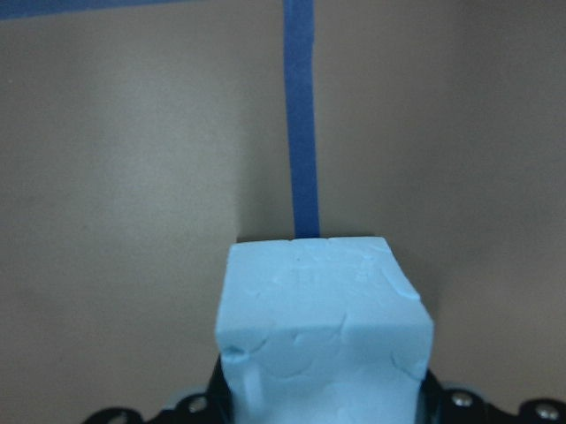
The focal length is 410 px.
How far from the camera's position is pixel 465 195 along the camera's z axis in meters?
0.159

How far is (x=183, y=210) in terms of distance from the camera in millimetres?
161

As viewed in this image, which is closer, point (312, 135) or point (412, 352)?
point (412, 352)

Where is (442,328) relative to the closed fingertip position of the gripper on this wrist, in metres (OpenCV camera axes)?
(0.057, -0.007, 0.021)

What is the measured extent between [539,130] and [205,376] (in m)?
0.174

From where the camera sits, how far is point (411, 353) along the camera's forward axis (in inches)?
4.41

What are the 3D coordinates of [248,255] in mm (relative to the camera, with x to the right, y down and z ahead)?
(-14, 16, 144)

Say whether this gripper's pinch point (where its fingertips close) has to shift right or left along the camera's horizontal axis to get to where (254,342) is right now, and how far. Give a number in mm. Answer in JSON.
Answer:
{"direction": "left", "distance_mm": 20}

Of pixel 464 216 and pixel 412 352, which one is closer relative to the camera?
pixel 412 352

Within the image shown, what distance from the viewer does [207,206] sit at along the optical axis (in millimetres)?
161

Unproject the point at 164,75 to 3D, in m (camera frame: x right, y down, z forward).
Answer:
(-0.044, -0.047, 0.144)

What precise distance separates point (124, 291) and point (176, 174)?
0.191ft

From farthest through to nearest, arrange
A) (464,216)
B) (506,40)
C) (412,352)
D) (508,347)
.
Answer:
1. (508,347)
2. (464,216)
3. (506,40)
4. (412,352)

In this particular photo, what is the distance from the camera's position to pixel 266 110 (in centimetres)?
14.8

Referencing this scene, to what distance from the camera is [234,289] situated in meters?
0.125

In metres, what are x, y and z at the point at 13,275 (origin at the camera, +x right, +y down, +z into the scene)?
(-0.116, 0.028, 0.172)

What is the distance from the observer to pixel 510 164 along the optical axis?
0.155 metres

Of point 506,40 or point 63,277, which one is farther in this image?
point 63,277

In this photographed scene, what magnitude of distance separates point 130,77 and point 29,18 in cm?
3.7

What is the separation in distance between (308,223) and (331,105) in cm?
4.6

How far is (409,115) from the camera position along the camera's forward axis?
148 mm

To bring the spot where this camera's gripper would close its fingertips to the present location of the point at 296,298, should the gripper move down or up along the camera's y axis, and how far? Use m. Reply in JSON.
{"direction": "up", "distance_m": 0.034}

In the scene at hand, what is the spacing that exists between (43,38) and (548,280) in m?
0.216

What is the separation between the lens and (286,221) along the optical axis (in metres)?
0.163

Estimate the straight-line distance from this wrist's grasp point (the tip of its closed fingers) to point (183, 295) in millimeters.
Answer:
62

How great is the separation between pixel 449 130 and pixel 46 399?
0.218 meters

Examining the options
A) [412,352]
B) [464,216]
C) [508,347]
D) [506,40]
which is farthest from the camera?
[508,347]
